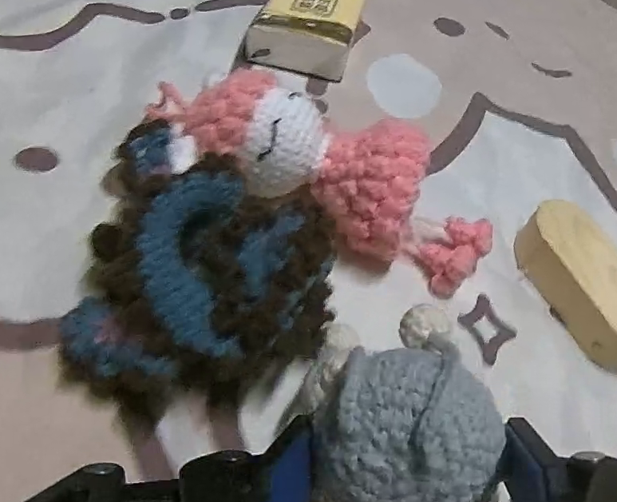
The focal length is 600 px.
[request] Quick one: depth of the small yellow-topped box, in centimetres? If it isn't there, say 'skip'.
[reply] Roughly 30.0 cm from the viewpoint.
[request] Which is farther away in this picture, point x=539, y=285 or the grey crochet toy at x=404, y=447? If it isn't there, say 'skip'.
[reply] Point x=539, y=285 lies farther out.
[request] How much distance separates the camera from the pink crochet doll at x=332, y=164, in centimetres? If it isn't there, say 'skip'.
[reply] Roughly 23.3 cm.
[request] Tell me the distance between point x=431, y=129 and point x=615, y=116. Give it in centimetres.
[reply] It's about 16.7 cm.
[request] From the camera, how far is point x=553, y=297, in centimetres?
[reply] Roughly 25.9 cm from the viewpoint.
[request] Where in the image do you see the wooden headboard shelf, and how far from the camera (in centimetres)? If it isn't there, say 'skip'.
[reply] skip
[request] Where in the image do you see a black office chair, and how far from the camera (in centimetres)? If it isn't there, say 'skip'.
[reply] skip
